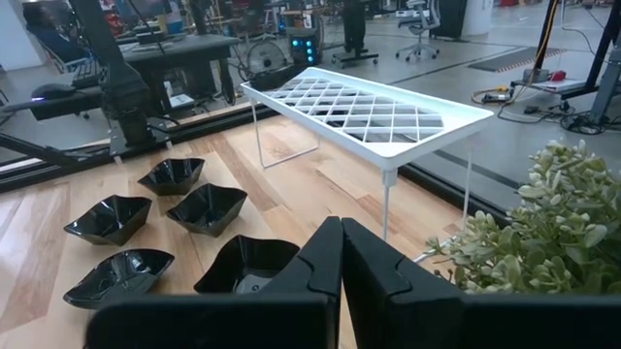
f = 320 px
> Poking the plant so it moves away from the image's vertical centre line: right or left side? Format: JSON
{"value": "left"}
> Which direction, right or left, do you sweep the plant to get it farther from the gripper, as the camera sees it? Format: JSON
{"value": "right"}
